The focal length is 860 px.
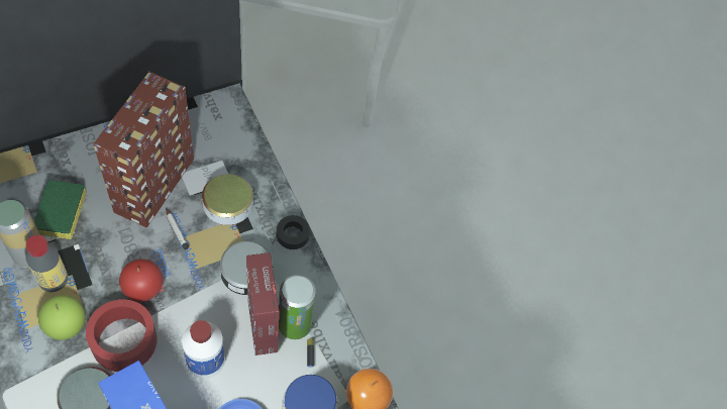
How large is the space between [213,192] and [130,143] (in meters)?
0.204

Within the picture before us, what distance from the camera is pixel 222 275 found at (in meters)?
1.377

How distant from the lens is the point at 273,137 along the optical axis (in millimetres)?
2524

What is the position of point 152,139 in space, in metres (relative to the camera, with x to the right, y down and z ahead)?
(-0.319, -0.098, 1.312)

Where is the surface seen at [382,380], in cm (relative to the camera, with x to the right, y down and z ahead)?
(2.8, 26.2, 128.2)

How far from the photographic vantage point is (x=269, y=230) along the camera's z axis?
4.795ft

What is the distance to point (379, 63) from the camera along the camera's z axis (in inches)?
91.56

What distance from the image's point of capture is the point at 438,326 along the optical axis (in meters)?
2.271

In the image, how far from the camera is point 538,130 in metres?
2.636

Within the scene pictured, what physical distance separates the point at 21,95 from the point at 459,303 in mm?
1290

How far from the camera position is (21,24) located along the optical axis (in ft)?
4.257

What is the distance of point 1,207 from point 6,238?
49mm

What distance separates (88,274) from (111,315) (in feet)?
0.324

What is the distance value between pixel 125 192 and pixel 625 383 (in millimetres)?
1460

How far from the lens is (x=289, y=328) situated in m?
1.327

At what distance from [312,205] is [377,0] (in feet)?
1.937

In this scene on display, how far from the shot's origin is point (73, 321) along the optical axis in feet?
4.236

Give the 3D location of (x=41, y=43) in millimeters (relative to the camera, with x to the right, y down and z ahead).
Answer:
(-498, -249, 1346)
